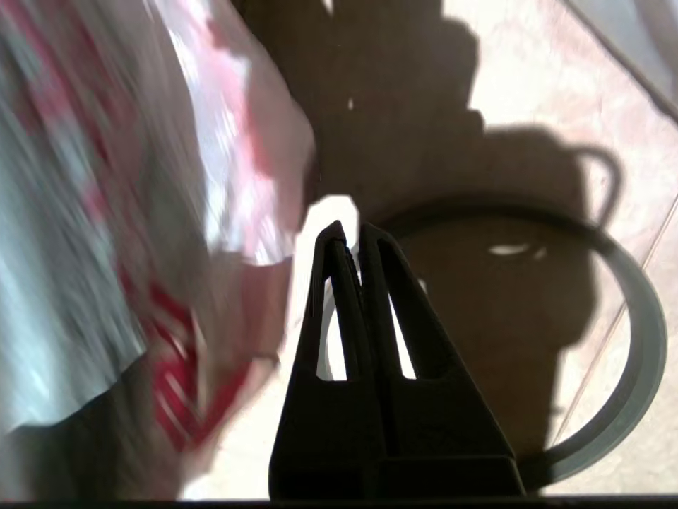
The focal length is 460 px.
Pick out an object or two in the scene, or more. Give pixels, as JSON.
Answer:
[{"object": "grey hoop", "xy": [638, 354]}, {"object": "new bag", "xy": [44, 212]}]

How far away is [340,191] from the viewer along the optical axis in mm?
319

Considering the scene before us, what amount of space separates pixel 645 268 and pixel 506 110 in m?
0.151

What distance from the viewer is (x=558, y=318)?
0.341m

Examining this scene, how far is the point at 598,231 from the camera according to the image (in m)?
0.315

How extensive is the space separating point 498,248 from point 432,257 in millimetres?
46

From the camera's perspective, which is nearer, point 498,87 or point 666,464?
point 498,87

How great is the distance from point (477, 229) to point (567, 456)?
0.713ft

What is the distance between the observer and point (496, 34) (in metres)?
0.278

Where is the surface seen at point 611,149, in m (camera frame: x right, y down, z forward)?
(0.175, -0.068, 0.297)

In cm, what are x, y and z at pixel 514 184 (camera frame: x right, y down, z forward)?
(11.7, -4.7, 30.9)

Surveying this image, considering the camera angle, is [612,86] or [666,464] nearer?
[612,86]

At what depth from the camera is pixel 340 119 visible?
300 millimetres

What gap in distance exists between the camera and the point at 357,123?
301 millimetres

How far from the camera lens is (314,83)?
29.3 cm

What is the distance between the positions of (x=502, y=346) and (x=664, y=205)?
145 millimetres

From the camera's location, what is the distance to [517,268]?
0.329 m
